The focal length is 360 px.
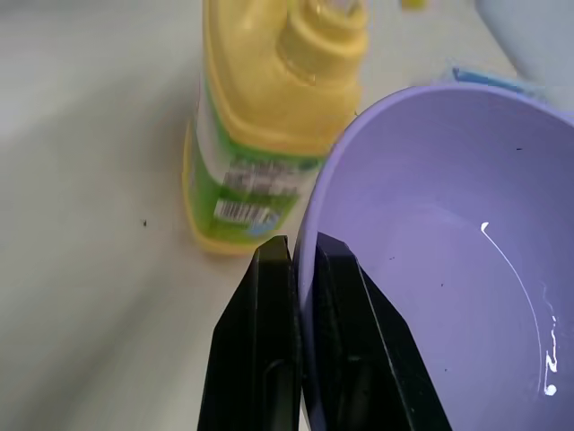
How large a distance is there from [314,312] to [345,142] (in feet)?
0.158

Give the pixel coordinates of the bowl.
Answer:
[447, 269]

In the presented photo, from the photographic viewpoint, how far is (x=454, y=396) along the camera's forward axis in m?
0.120

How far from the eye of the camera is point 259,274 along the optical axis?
0.070m

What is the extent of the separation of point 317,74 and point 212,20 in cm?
5.3

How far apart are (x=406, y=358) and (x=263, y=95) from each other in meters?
0.090

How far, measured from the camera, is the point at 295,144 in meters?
0.129

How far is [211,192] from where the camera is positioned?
6.57 inches

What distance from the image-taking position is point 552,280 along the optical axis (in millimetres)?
139

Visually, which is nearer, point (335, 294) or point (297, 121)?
point (335, 294)

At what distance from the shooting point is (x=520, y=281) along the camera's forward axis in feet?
0.461

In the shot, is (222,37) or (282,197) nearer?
(222,37)

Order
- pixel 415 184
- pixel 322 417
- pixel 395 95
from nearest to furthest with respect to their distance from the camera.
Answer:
1. pixel 322 417
2. pixel 395 95
3. pixel 415 184

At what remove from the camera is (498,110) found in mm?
117

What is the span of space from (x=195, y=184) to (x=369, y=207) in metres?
0.099

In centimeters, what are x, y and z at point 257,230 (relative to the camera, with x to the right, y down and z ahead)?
(-1.3, 0.8, 19.2)

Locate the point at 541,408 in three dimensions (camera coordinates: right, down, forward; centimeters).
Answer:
(9.2, 6.9, 12.5)

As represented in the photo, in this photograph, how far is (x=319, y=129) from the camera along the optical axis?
125 mm
